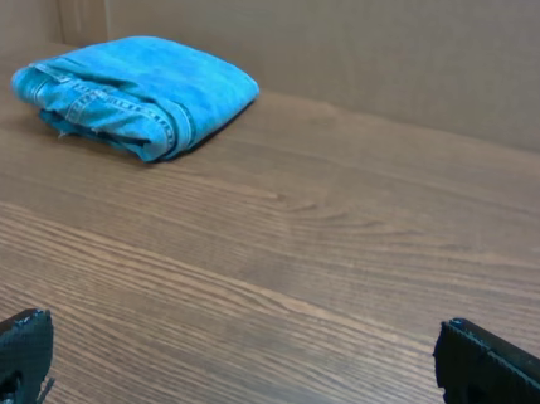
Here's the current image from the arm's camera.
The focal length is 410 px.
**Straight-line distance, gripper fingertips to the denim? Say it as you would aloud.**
fifteen inches

